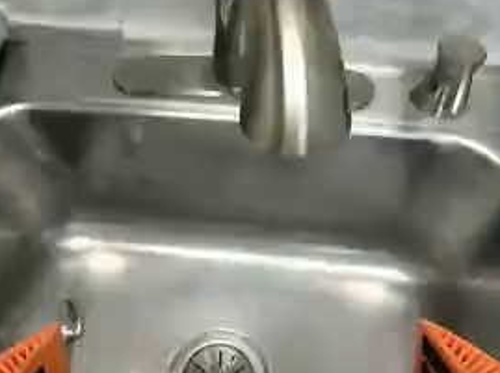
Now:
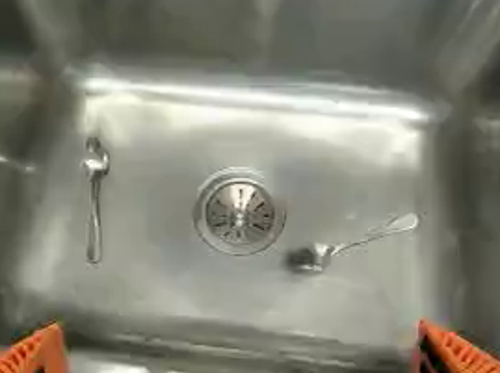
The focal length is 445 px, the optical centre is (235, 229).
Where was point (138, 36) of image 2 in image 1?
[117, 201]
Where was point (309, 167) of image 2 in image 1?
[291, 330]
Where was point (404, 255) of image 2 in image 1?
out of view
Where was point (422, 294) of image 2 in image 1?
out of view
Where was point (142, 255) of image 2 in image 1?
out of view
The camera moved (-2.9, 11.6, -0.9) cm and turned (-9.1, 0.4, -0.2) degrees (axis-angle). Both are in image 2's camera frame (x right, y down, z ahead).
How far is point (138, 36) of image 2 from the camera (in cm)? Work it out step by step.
Match in image 1: (117, 201)
Lens distortion: small
Corrected for the turn = (117, 201) rotated by (9.1, -0.4, 0.2) degrees = (111, 128)
Parallax in y = 128 − 36 = 92 px
Pixels from centre = 128 − 229 = -101 px
Depth = (focal length × move down − pixels from centre × move ahead) ÷ parallax = (445 × 11.6 − (-101) × (-0.9)) ÷ 92 = (5162 − 90.9) ÷ 92 = 5071.1 ÷ 92 = 55.1 cm
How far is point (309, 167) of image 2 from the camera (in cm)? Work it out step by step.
Match in image 1: (291, 330)
Lens distortion: small
Corrected for the turn = (291, 330) rotated by (9.1, -0.4, 0.2) degrees = (286, 258)
Parallax in y = 258 − 167 = 91 px
Pixels from centre = 258 − 229 = 29 px
Depth = (focal length × move down − pixels from centre × move ahead) ÷ parallax = (445 × 11.6 − 29 × (-0.9)) ÷ 91 = (5162 − (-26.1)) ÷ 91 = 5188.1 ÷ 91 = 57.0 cm
